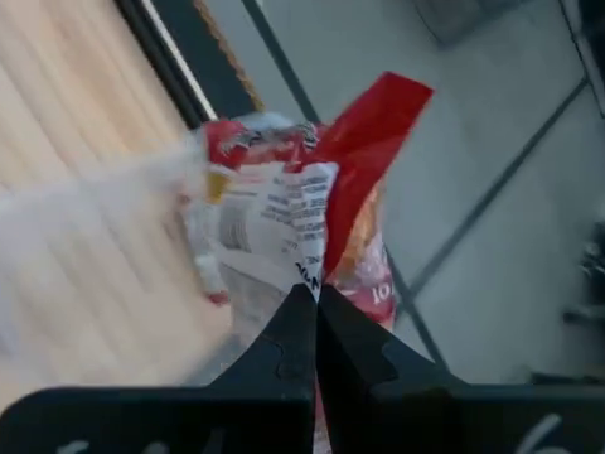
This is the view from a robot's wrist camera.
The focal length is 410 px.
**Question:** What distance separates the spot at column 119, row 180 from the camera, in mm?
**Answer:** 393

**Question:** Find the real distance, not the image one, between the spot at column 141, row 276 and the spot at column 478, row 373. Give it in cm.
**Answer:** 226.2

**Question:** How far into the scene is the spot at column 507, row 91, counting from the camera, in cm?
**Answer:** 300.6

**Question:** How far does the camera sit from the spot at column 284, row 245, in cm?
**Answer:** 11.9

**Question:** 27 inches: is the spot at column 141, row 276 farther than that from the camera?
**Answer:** no

